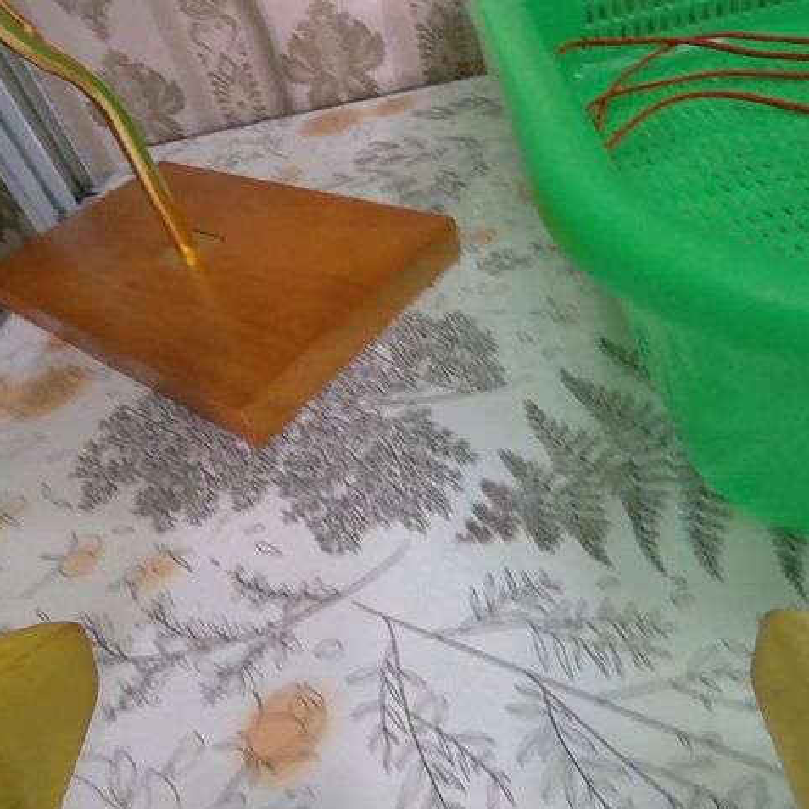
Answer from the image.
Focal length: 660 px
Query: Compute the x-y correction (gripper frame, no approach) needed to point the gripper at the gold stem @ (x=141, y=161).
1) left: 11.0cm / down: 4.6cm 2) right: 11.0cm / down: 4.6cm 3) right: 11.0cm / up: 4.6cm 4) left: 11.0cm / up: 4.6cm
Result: 4)
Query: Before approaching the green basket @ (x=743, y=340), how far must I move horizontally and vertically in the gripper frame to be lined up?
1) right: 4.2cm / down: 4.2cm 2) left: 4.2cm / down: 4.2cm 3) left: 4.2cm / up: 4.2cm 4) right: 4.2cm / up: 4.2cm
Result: 4)
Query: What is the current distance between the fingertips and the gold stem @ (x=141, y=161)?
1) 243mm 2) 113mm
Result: 1)
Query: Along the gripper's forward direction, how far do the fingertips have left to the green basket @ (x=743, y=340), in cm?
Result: 1.2cm
